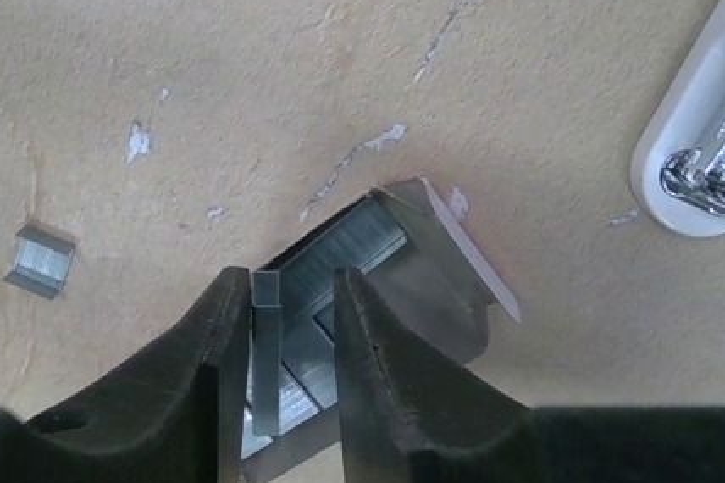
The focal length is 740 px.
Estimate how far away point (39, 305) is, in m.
0.17
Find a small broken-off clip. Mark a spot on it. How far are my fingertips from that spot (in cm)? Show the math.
Where the fingertips would meet: pixel (290, 282), depth ≈ 15.0 cm
Small broken-off clip: pixel (43, 261), depth ≈ 17.0 cm
Forward = object depth - fingertip depth = 17.0 - 15.0 = 2.0 cm
Right of the fingertips ≈ -5.7 cm
Down from the fingertips ≈ -0.3 cm
Total distance = √(forward² + right² + down²) = √(2.0² + (-5.7)² + (-0.3)²) = 6.0 cm
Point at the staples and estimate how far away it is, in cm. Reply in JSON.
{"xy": [359, 246], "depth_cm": 15.0}
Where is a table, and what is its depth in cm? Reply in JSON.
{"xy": [617, 348], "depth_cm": 17.0}
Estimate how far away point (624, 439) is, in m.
0.03
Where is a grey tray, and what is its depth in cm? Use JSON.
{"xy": [449, 249], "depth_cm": 14.6}
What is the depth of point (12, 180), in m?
0.17
